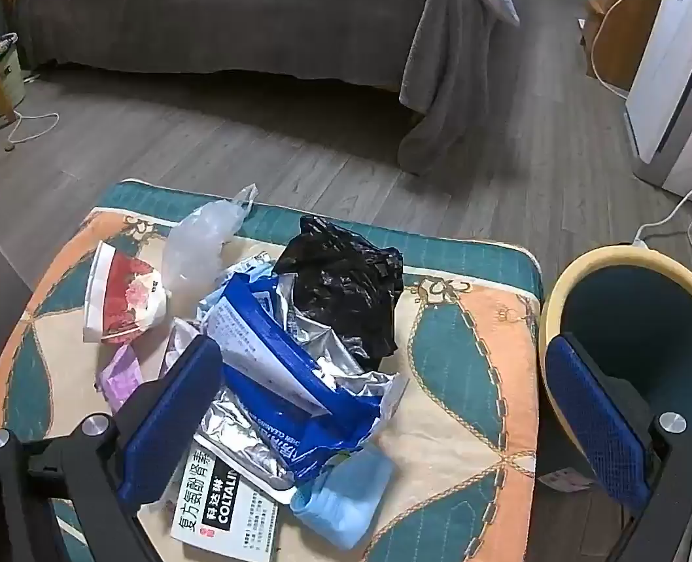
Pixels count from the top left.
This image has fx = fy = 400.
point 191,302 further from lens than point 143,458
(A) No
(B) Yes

B

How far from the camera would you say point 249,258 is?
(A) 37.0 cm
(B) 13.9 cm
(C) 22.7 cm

A

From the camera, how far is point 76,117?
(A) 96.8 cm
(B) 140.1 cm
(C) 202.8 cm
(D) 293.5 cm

A

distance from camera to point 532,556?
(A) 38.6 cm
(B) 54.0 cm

A

